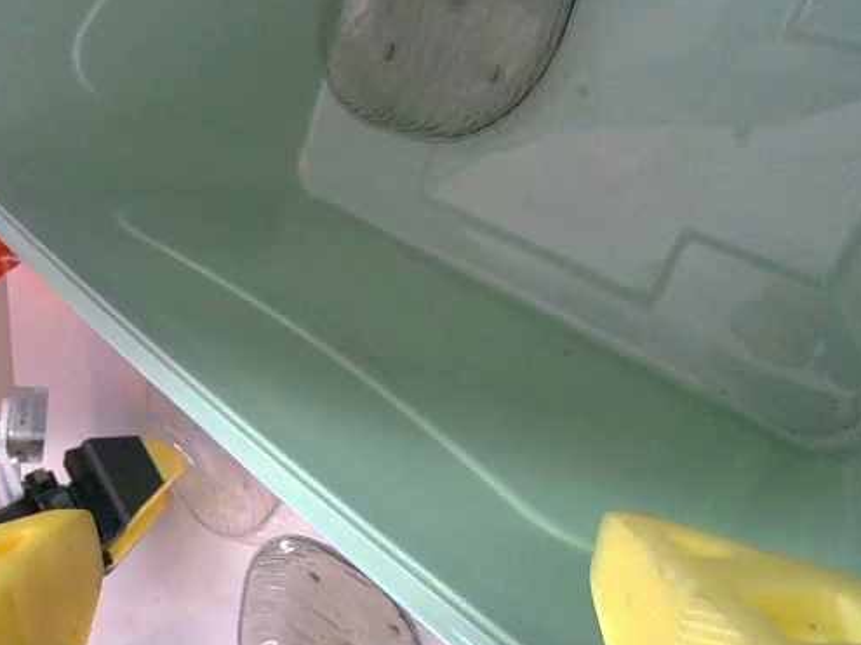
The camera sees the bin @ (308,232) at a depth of 34.5 centimetres.
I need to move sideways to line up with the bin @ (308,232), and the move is 1.8 centimetres left.
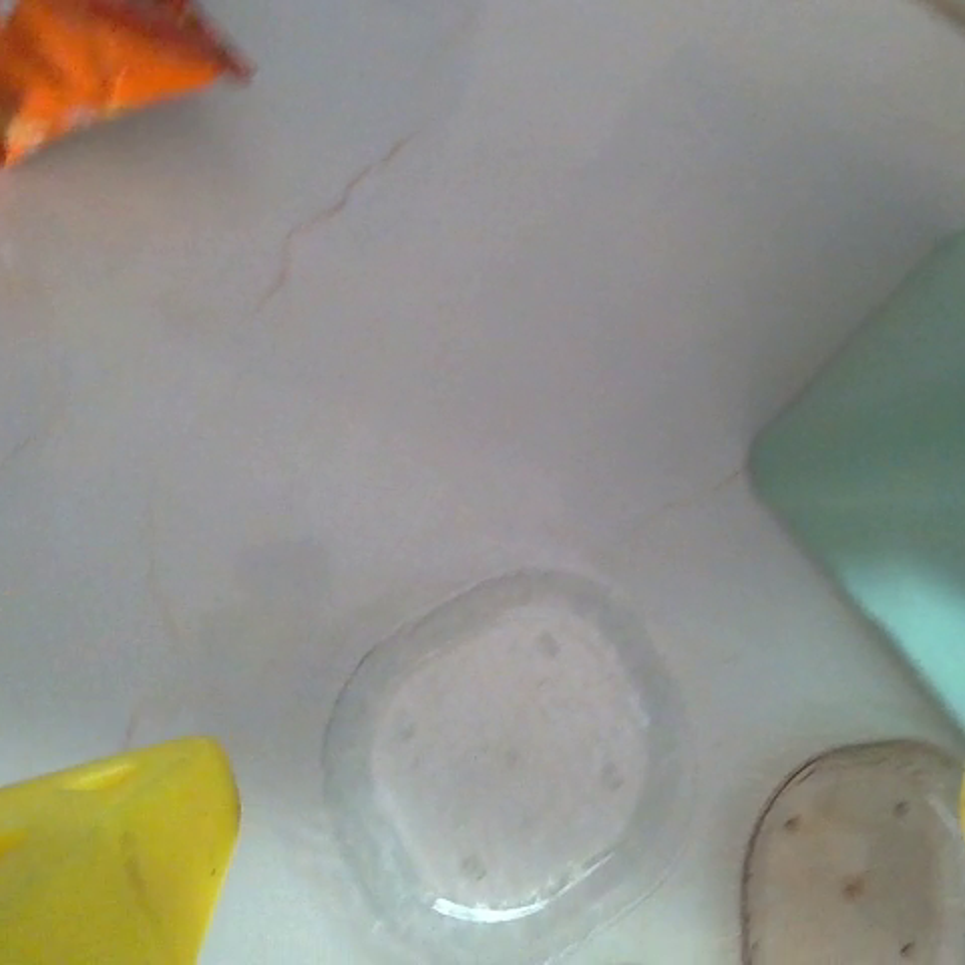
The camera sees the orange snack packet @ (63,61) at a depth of 23.2 centimetres.
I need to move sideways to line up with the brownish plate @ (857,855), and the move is 12.6 centimetres right.
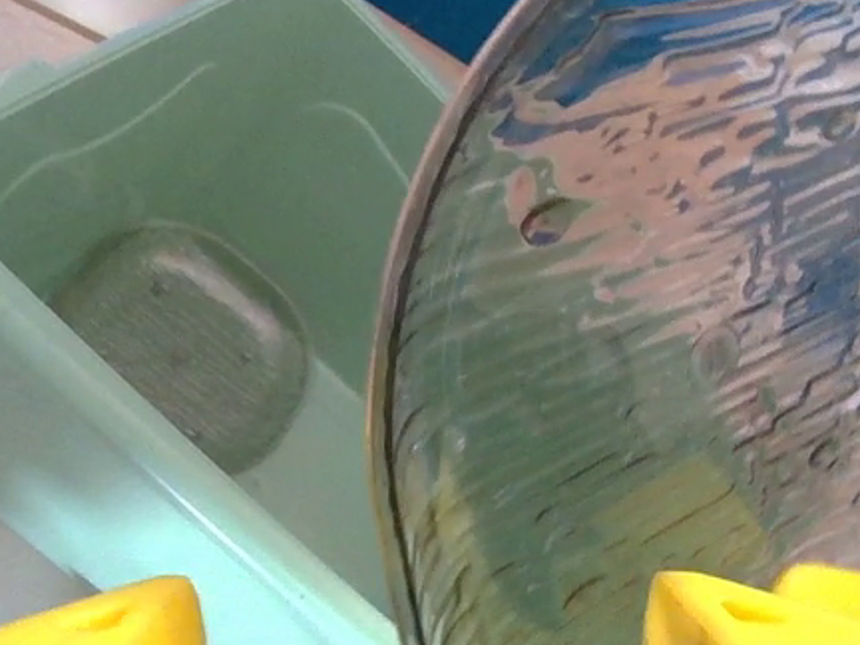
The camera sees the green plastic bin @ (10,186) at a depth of 26.6 centimetres.
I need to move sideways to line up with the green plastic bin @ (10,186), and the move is 13.9 centimetres left.
